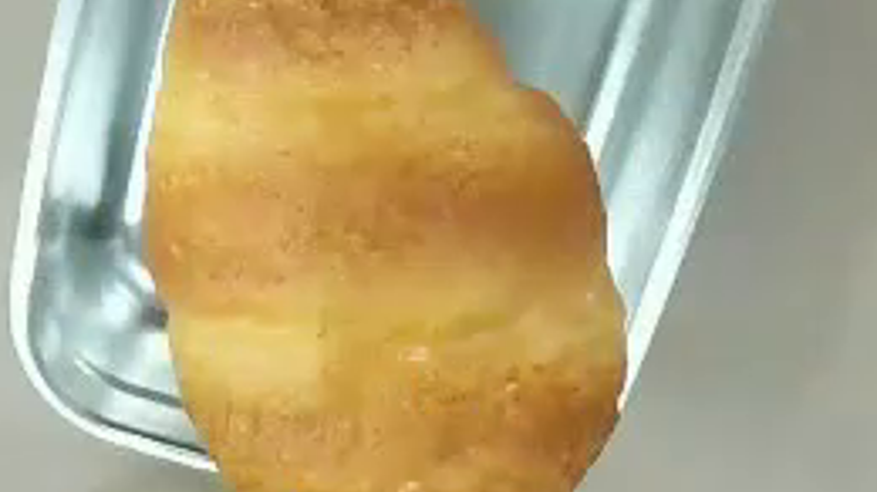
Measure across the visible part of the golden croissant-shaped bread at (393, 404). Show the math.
True size ~ 4.1 cm
Endpoints: (207, 448), (628, 351)
Size in pixels = sqrt((628 - 207)**2 + (448 - 351)**2) = 432 px
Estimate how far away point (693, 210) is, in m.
0.237
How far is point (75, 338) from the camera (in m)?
0.263
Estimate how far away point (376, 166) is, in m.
0.105
